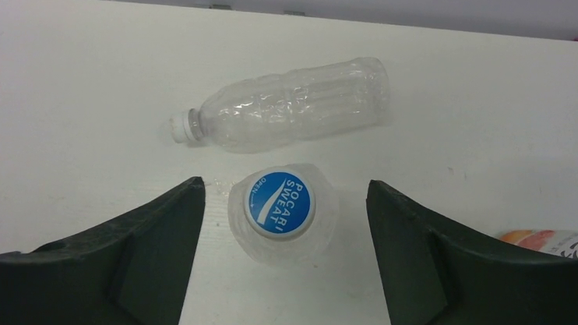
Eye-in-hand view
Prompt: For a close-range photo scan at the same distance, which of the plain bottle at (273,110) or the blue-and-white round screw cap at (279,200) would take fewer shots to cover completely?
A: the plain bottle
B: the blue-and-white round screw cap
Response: B

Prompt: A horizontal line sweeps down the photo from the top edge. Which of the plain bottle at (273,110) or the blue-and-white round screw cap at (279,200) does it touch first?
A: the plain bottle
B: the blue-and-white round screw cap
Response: A

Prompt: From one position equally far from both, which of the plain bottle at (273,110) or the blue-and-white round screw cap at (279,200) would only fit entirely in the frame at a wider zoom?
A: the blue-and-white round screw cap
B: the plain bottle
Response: B

